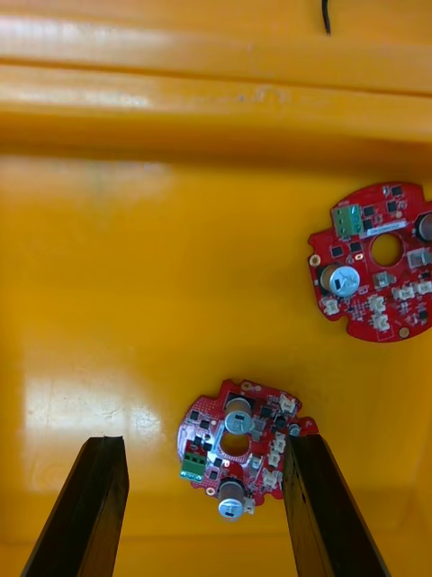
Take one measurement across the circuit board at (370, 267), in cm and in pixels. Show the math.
Actual span ≈ 8.8 cm
Opposite edges: (370, 186), (370, 341)
Apparent span = 341 − 186 = 155 px
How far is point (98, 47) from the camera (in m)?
0.114
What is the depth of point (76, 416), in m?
0.223
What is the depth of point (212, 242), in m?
0.198
